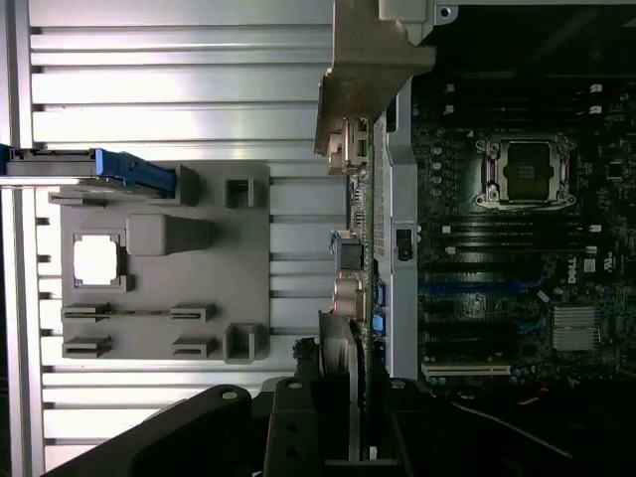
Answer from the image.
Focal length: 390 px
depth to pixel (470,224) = 15.4 in.
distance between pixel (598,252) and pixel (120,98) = 20.5 in.
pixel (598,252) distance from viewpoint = 15.5 in.
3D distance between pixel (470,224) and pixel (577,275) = 4.9 in.
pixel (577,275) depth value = 15.6 in.
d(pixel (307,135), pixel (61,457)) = 17.4 in.
